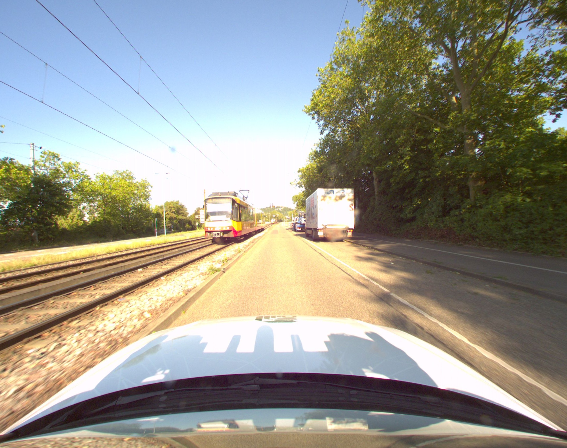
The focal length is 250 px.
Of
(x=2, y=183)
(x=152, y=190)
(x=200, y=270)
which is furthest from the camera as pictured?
(x=152, y=190)

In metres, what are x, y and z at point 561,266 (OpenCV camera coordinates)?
(7.42, 1.11, 7.07)

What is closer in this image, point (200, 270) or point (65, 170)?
point (200, 270)

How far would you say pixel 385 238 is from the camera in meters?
18.6

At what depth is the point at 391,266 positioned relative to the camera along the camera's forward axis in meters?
8.44

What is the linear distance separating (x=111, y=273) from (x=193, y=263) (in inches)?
104

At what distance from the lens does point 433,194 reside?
15998mm

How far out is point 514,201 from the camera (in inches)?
416

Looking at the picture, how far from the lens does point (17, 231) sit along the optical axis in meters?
25.8

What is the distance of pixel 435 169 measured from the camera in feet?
46.9

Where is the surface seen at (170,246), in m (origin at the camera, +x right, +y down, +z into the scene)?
(-8.19, 1.60, 17.70)

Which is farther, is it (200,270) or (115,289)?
(200,270)

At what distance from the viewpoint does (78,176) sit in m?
31.4

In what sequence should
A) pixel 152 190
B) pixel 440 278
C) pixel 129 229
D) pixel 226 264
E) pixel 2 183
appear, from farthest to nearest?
pixel 152 190 → pixel 129 229 → pixel 2 183 → pixel 226 264 → pixel 440 278

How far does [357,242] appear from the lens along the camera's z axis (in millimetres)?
16932

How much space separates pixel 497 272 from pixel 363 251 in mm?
6035

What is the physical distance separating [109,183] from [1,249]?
67.3 ft

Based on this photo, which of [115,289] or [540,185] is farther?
[540,185]

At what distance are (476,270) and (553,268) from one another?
1.85m

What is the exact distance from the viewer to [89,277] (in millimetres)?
7065

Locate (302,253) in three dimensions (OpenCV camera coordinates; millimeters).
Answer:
(851, 1384, 11944)

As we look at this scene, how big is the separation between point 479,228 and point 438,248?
184 cm

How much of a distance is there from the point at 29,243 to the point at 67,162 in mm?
10515
